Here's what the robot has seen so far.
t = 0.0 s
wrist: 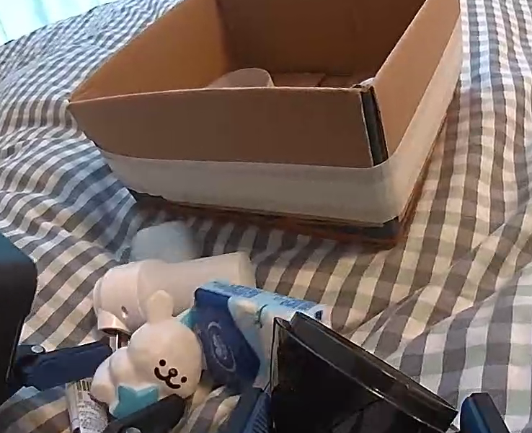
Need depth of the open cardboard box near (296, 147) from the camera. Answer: In camera coordinates, the open cardboard box near (296, 147) has a depth of 8.3 inches.
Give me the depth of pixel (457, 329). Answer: The camera is separated from pixel (457, 329) by 6.6 inches.
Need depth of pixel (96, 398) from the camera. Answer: The range from the camera to pixel (96, 398) is 7.9 inches.
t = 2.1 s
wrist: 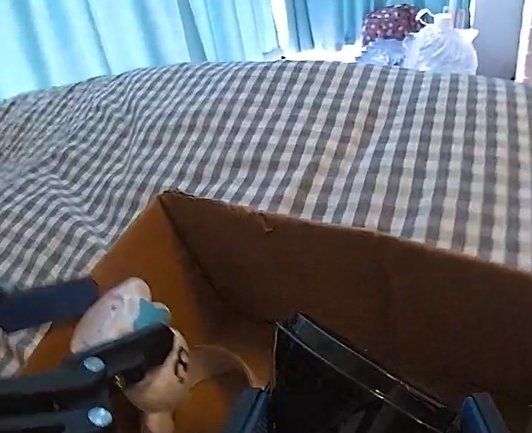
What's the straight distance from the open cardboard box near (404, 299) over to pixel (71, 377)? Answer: Measured point to point, the open cardboard box near (404, 299) and pixel (71, 377) are 5.4 inches apart.
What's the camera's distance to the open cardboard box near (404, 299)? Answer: The open cardboard box near (404, 299) lies at roughly 7.2 inches from the camera.
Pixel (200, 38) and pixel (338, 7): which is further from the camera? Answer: Checking pixel (200, 38) against pixel (338, 7), the farther from the camera turns out to be pixel (338, 7).
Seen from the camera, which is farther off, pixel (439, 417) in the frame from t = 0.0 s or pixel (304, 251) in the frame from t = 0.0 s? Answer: Of pixel (439, 417) in the frame from t = 0.0 s and pixel (304, 251) in the frame from t = 0.0 s, the camera is farther from pixel (304, 251) in the frame from t = 0.0 s.
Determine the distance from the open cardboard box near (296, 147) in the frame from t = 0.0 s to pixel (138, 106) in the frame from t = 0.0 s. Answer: Straight-line distance, the open cardboard box near (296, 147) in the frame from t = 0.0 s to pixel (138, 106) in the frame from t = 0.0 s: 3.8 inches.
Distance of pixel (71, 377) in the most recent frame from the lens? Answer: Seen from the camera, pixel (71, 377) in the most recent frame lies at a depth of 5.0 inches.
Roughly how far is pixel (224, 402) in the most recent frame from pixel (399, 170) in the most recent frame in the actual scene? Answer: The Euclidean distance from pixel (224, 402) in the most recent frame to pixel (399, 170) in the most recent frame measures 8.5 inches.
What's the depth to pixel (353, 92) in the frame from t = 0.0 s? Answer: The estimated depth of pixel (353, 92) in the frame from t = 0.0 s from the camera is 6.8 inches.
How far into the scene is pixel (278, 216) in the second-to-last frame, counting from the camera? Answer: The estimated depth of pixel (278, 216) in the second-to-last frame from the camera is 10.6 inches.
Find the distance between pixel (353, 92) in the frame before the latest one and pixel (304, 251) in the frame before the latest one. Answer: Pixel (353, 92) in the frame before the latest one and pixel (304, 251) in the frame before the latest one sit about 4.6 inches from each other.
